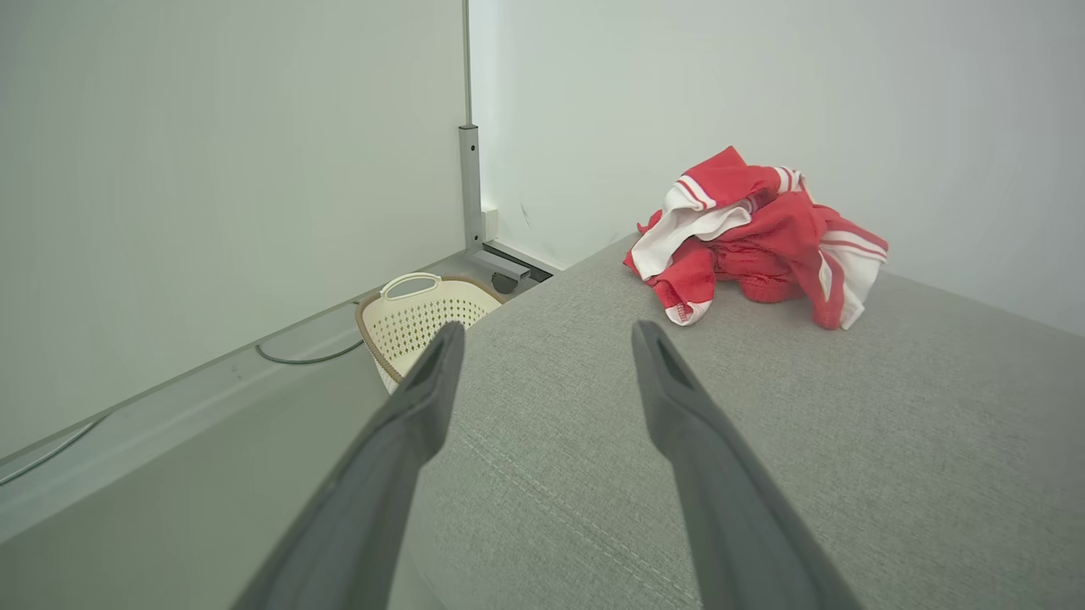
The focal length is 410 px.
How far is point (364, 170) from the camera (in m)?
0.751
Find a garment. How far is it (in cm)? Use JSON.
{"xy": [755, 245], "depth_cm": 35.5}
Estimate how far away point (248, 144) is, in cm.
58.4
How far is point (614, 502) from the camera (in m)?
0.237
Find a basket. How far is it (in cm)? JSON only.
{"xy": [423, 318], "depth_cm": 80.5}
